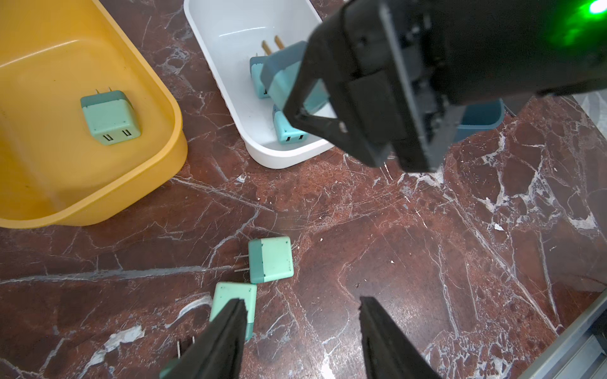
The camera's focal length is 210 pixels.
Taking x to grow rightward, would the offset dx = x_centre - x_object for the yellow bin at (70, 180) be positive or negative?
positive
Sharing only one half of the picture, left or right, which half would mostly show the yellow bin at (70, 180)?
left
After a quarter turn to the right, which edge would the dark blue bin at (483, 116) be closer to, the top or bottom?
bottom
